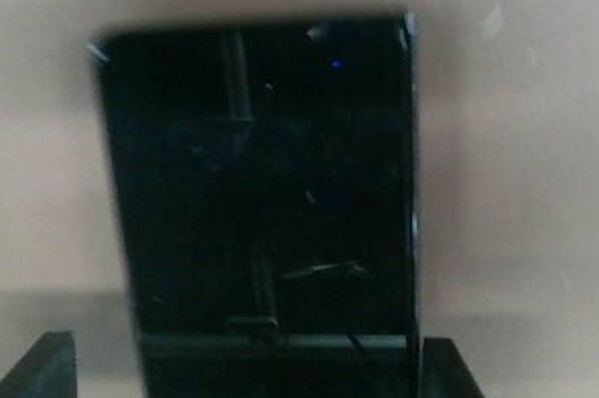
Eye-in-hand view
Aligning the claw with the phone at (267, 271) in the gripper frame takes 0.5 centimetres right and 3.3 centimetres up.
